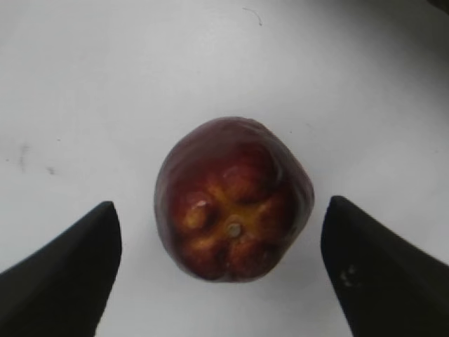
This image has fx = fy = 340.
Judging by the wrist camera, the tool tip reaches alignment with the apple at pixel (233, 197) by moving up.
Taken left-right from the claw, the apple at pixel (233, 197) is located 3 millimetres right.
